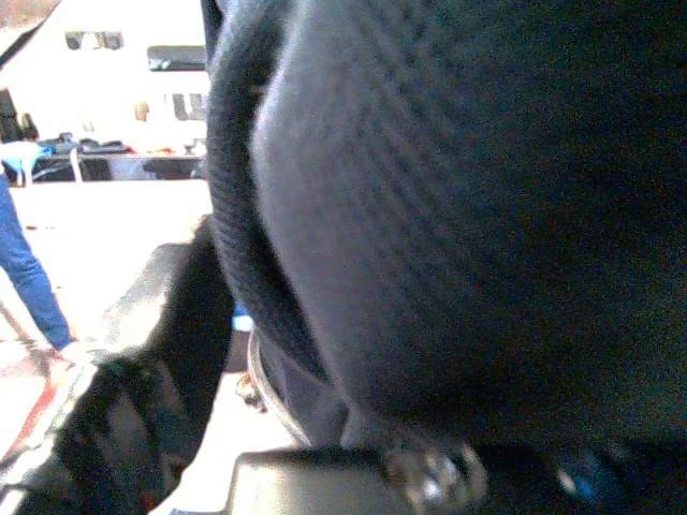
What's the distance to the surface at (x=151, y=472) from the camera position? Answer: about 6.0 cm
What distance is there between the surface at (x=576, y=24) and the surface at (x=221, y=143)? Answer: about 4.5 cm
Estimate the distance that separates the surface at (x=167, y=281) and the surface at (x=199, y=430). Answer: about 2.3 cm
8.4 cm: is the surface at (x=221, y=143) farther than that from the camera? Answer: no
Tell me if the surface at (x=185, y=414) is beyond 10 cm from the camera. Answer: no
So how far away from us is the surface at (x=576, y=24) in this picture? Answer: about 4.7 cm
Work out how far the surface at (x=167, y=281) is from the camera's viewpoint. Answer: about 6.5 cm
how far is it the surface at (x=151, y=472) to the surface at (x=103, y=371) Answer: about 1.7 cm
